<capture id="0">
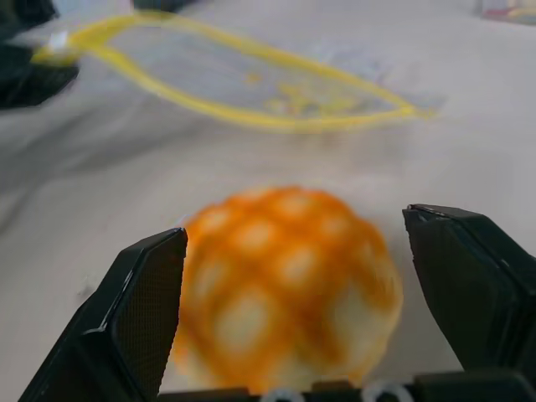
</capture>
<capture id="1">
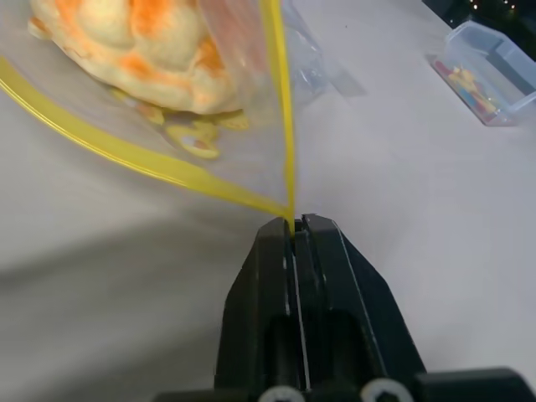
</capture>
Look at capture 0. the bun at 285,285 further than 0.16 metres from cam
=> no
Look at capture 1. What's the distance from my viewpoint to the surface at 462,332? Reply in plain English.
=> Estimated at 0.134 metres.
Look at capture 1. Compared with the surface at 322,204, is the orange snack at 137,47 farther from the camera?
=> no
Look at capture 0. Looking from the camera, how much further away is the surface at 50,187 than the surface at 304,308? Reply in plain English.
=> About 0.105 metres further away.
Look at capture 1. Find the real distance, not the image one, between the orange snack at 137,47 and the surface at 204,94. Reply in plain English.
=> Around 0.027 metres.
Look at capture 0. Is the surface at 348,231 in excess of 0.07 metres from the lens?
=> yes
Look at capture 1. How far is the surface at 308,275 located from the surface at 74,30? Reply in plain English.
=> It comes to 0.108 metres.
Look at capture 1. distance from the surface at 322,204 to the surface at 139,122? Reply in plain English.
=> roughly 0.077 metres
